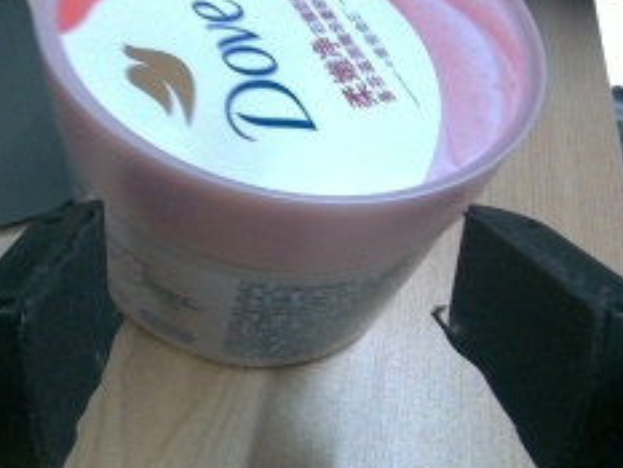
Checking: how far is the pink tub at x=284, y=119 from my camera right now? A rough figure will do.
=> 9 centimetres
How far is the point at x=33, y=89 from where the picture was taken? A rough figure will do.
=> 17 centimetres
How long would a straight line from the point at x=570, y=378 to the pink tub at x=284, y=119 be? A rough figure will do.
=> 5 centimetres
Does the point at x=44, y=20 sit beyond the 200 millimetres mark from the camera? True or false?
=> false
